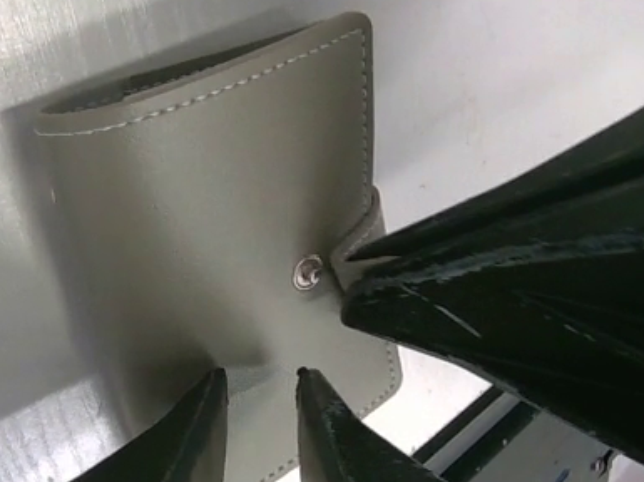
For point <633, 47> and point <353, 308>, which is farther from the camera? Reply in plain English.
In terms of distance to the camera, between point <633, 47> and point <353, 308> the larger belongs to point <633, 47>.
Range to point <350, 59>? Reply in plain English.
Seen from the camera, point <350, 59> lies at a depth of 5.8 inches.
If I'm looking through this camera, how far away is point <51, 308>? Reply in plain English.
In this image, the depth of point <51, 308> is roughly 4.9 inches.
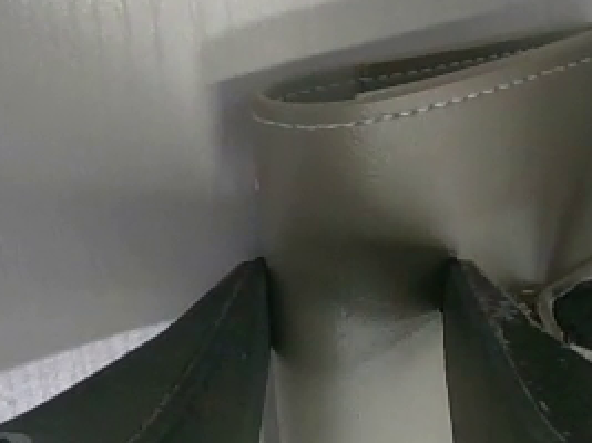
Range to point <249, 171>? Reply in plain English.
Seen from the camera, point <249, 171> lies at a depth of 5.5 inches.
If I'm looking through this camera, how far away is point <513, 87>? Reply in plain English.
In this image, the depth of point <513, 87> is roughly 5.6 inches.
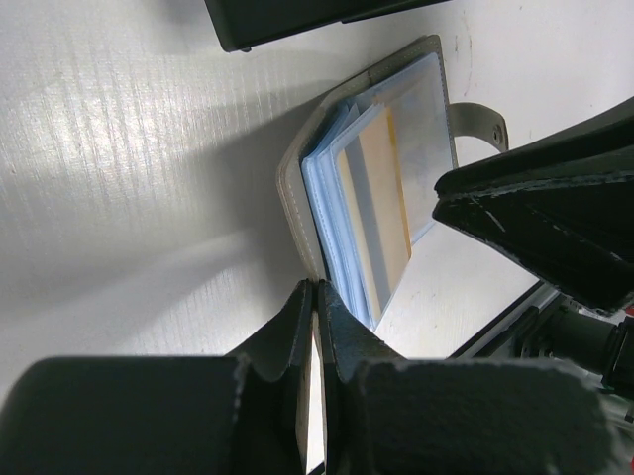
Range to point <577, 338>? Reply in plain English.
Seen from the camera, point <577, 338> lies at a depth of 16.9 inches.
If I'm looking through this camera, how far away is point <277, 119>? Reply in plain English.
In this image, the depth of point <277, 119> is roughly 6.2 inches.
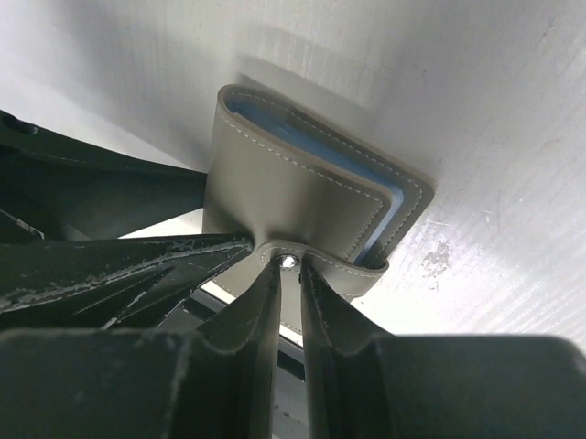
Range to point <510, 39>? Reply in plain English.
Seen from the camera, point <510, 39> lies at a depth of 3.5 inches.
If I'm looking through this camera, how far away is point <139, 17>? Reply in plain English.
In this image, the depth of point <139, 17> is roughly 5.4 inches.
